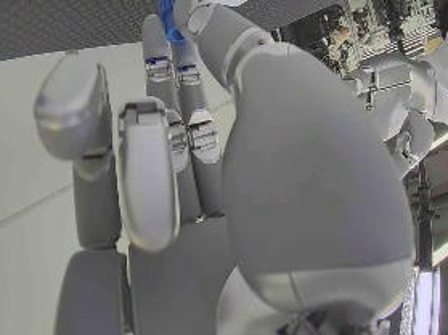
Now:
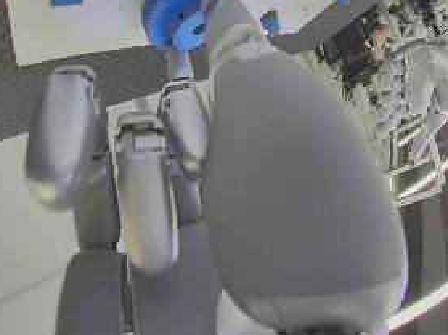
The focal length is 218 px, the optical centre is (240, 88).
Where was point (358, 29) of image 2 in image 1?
[319, 24]
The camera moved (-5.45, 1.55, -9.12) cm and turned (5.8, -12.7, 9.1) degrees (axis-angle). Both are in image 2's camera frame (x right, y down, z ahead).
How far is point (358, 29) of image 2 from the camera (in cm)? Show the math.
In image 1: (319, 24)
Lens distortion: too large to triangulate
Depth by eye ~ 174.1 cm
